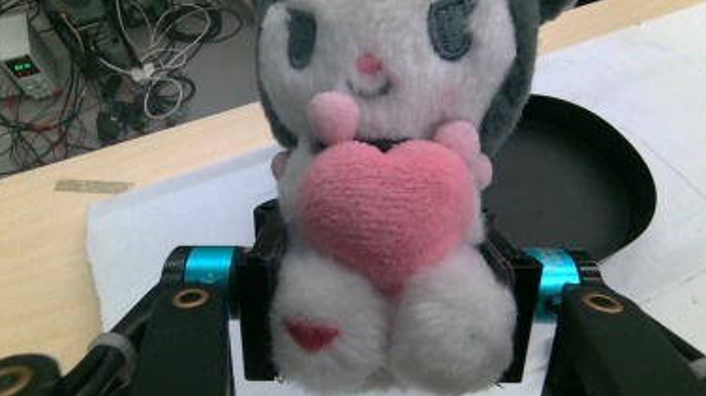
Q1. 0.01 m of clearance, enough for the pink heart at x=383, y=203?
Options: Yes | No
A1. No

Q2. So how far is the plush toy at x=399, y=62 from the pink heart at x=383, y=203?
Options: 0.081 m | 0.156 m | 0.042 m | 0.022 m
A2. 0.022 m

